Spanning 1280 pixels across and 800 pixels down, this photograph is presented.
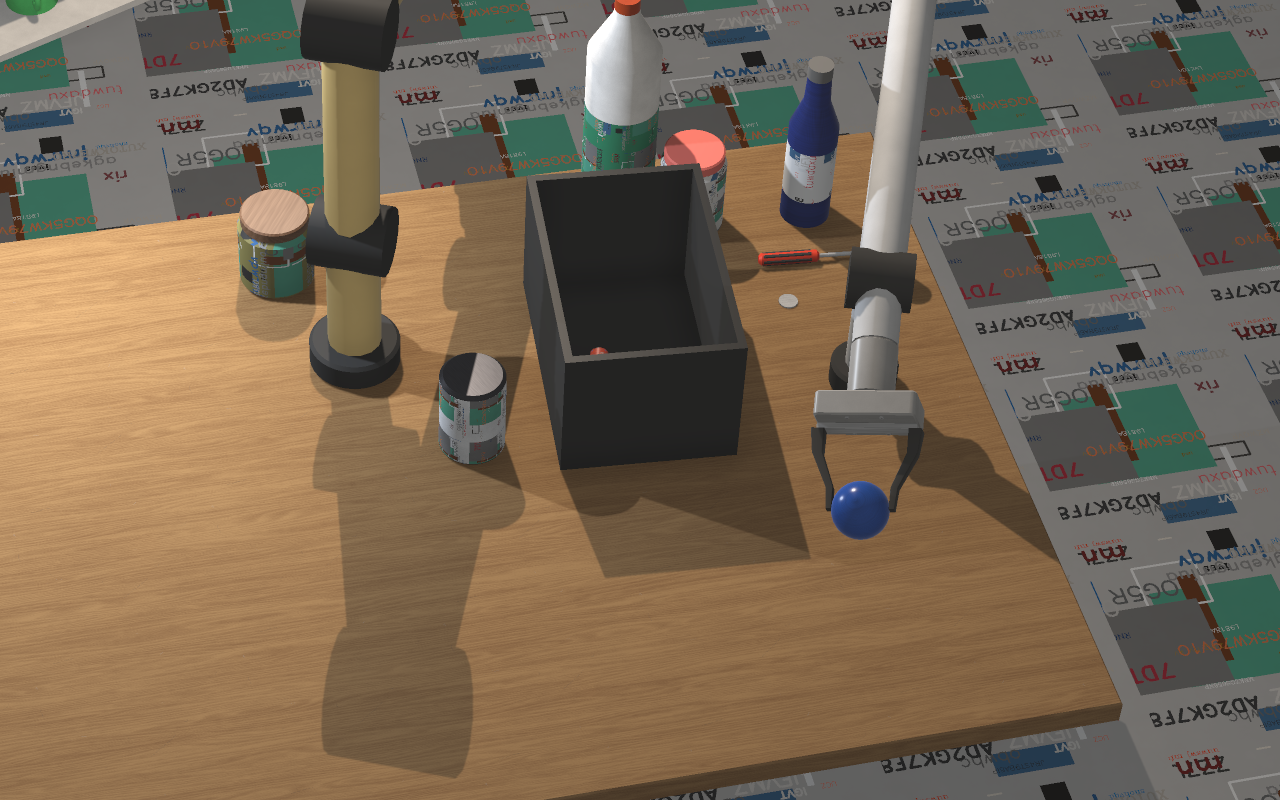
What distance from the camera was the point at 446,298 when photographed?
3.71 metres

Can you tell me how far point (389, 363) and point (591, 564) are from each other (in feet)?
1.17

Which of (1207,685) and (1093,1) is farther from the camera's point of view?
(1093,1)

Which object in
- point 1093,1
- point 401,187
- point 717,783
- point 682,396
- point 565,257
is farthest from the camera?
point 1093,1

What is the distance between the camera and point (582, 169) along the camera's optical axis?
3.80m

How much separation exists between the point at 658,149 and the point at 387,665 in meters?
1.91

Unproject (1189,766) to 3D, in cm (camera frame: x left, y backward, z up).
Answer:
(-73.9, -427.6, -49.3)

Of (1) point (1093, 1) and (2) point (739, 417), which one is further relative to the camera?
(1) point (1093, 1)

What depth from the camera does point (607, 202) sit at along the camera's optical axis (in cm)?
365.0

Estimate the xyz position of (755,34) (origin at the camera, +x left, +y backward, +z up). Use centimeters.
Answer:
(-19.2, -529.7, 60.9)

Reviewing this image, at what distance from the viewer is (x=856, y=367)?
3101mm

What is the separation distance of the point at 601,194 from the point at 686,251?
14.5 centimetres

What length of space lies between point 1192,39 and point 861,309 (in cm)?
238.5

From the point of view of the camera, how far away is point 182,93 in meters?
5.12

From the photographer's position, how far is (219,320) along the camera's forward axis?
3668mm

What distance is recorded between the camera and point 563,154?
506.6 cm

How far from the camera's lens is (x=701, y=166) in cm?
371.6
